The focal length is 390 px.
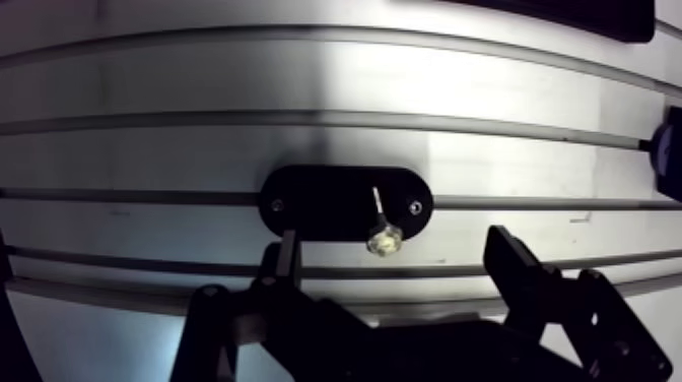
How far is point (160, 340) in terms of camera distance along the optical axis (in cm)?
25.2

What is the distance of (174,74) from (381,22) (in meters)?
0.124

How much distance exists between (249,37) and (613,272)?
338 mm

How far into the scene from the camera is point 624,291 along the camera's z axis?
0.867ft

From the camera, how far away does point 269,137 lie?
0.738ft

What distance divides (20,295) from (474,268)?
0.358m

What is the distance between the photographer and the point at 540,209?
0.245 m

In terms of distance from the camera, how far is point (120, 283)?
0.253m

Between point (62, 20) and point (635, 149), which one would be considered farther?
point (635, 149)

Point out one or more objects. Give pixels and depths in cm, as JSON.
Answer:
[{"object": "thin silver bolt", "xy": [383, 226], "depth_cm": 19.4}, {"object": "black oval plate", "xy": [325, 203], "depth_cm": 22.5}, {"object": "slotted aluminium table", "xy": [203, 142], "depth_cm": 22.4}]

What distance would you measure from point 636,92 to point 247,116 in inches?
11.19

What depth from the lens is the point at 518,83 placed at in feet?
0.713

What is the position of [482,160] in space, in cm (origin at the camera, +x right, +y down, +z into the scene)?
(9.9, -2.2, 23.2)

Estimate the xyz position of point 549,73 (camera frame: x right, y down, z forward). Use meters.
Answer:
(0.146, -0.079, 0.215)

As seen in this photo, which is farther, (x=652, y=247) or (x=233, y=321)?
(x=652, y=247)

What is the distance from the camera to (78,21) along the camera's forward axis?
0.195 metres

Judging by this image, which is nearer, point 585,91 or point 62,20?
point 62,20

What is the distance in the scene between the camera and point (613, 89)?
21.8 centimetres
